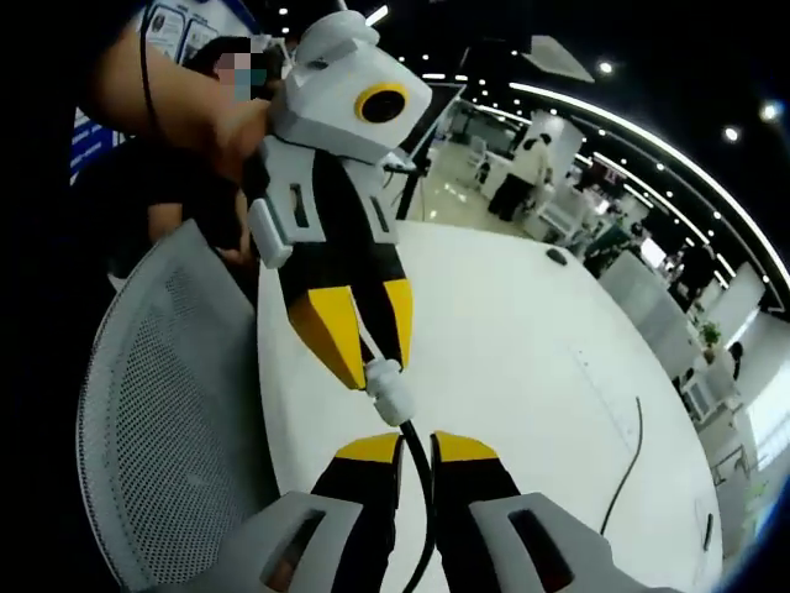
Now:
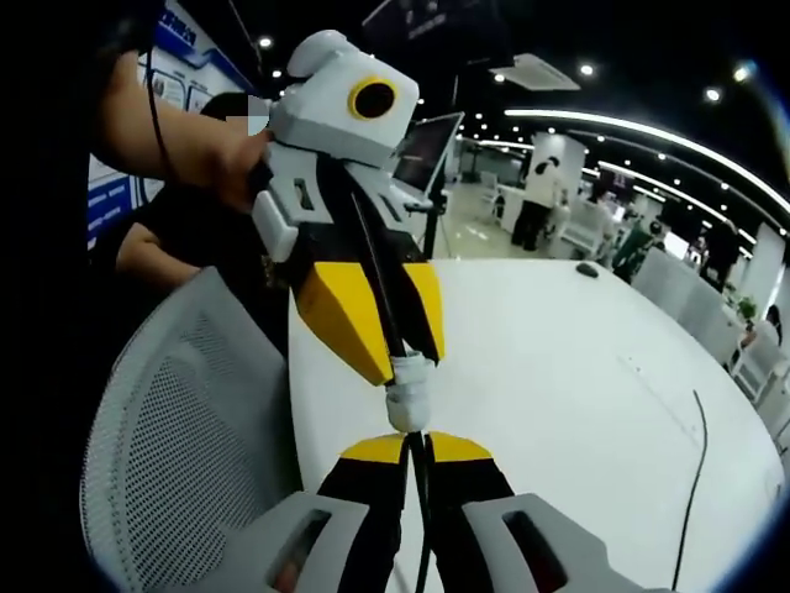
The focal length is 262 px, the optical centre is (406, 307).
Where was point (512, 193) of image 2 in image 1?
[499, 162]
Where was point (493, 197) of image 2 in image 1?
[478, 161]
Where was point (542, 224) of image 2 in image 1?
[523, 198]
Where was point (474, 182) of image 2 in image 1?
[463, 143]
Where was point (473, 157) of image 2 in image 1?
[467, 119]
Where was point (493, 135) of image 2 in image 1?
[492, 102]
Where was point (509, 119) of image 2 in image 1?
[512, 91]
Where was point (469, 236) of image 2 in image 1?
[447, 195]
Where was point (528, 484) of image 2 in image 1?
hidden
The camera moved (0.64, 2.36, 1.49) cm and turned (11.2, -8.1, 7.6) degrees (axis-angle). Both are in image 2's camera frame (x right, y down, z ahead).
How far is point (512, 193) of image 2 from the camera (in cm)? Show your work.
In image 1: (499, 162)
Lens distortion: too large to triangulate
Depth by eye: about 374.4 cm
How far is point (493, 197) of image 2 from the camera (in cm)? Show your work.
In image 1: (478, 161)
Lens distortion: too large to triangulate
Depth by eye: about 431.8 cm
